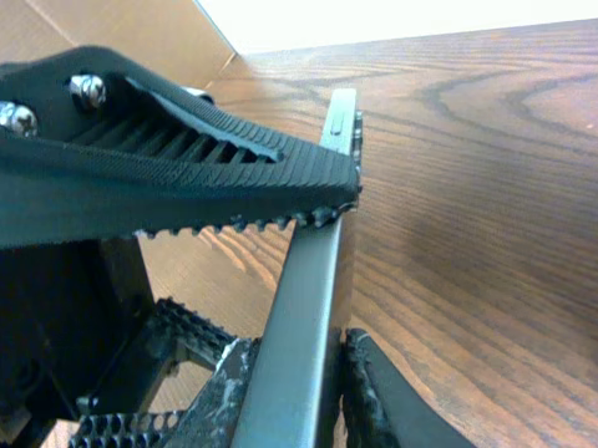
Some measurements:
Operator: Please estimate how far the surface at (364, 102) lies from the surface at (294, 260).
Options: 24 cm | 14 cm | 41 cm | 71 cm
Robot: 41 cm
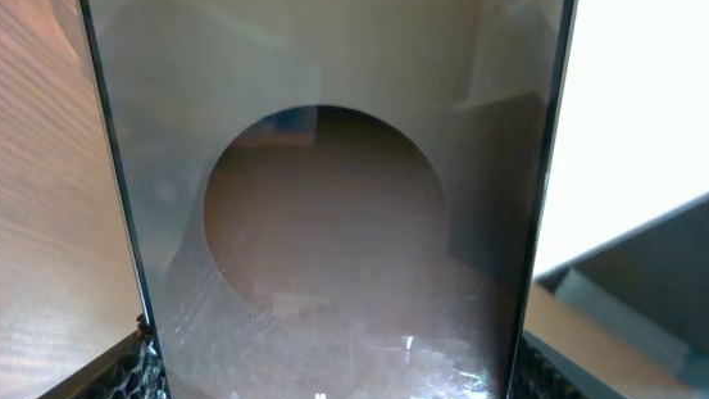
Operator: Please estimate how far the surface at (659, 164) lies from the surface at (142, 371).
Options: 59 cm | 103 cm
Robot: 59 cm
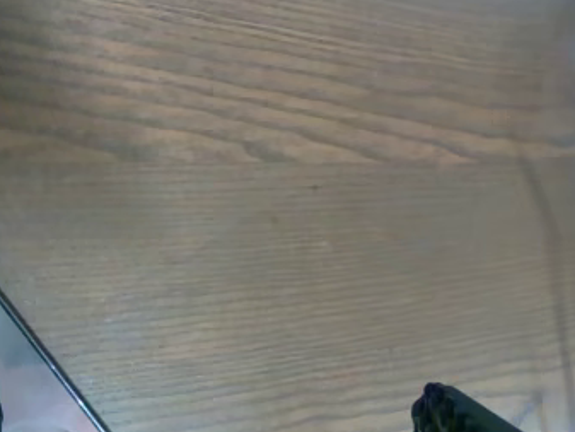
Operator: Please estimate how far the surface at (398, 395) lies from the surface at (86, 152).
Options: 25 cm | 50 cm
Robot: 25 cm
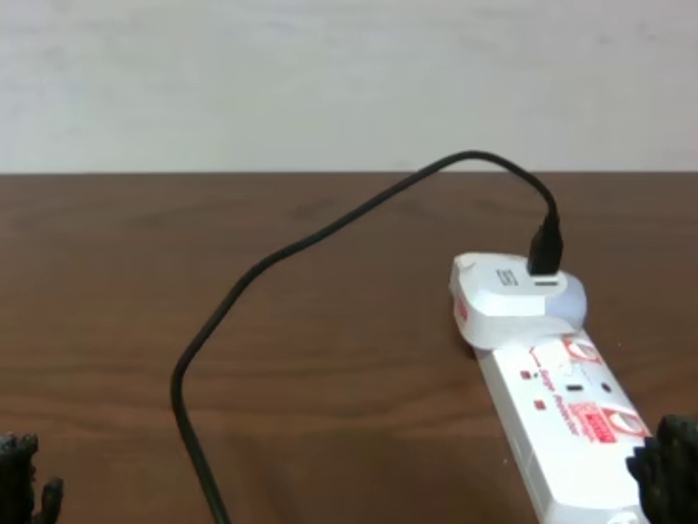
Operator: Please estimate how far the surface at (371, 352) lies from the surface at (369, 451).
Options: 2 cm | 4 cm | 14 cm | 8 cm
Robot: 8 cm
